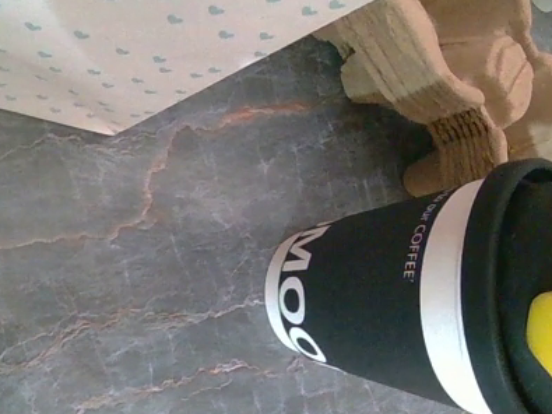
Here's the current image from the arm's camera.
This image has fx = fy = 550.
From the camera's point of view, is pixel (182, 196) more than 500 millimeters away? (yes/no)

no

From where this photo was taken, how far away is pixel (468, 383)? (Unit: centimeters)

About 15.8 centimeters.

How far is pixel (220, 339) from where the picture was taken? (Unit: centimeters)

About 23.0 centimeters from the camera.

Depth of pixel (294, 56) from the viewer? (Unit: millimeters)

Roughly 275 millimeters.

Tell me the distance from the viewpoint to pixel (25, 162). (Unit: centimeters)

It's about 18.9 centimeters away.

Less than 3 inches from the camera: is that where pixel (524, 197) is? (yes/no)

no

